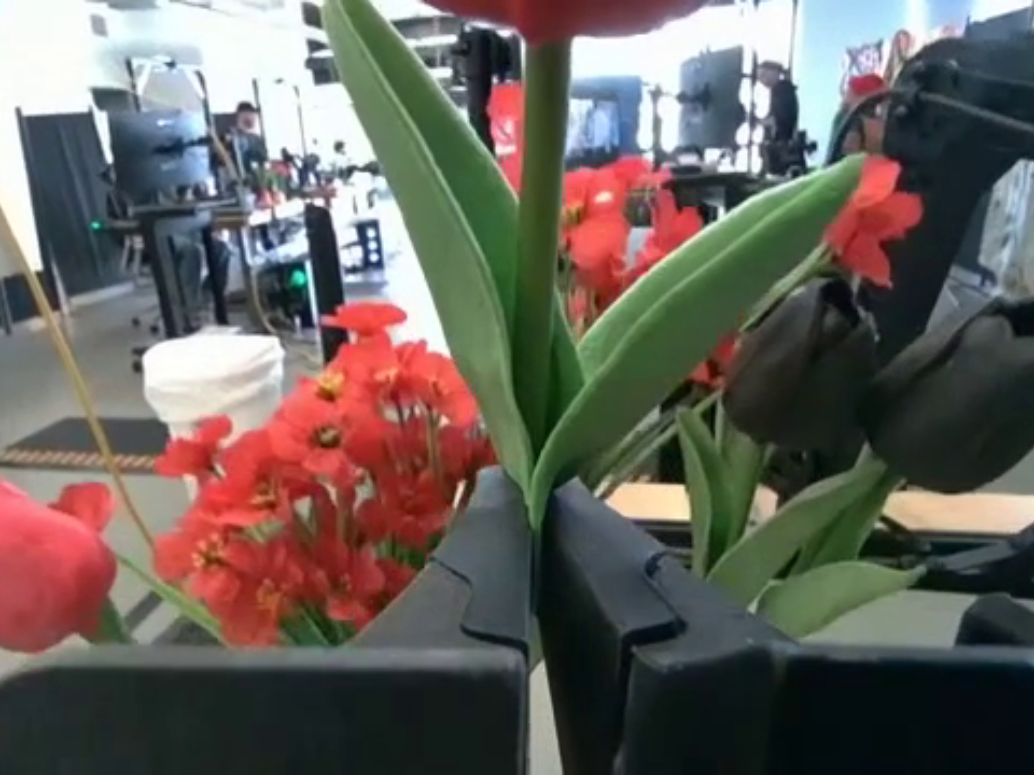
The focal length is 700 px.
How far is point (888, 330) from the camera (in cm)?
47.0
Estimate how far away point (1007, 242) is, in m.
3.58
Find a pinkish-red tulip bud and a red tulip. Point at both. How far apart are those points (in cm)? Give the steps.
Pinkish-red tulip bud: pixel (9, 562), depth ~ 15.0 cm
Red tulip: pixel (539, 237), depth ~ 9.4 cm
Offset across the image ~ 12.3 cm
Depth offset = 15.0 - 9.4 = 5.6 cm
Straight-line distance = sqrt(offset across the image**2 + depth offset**2) = sqrt(12.3**2 + 5.6**2) = 13.5 cm
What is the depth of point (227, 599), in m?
0.20
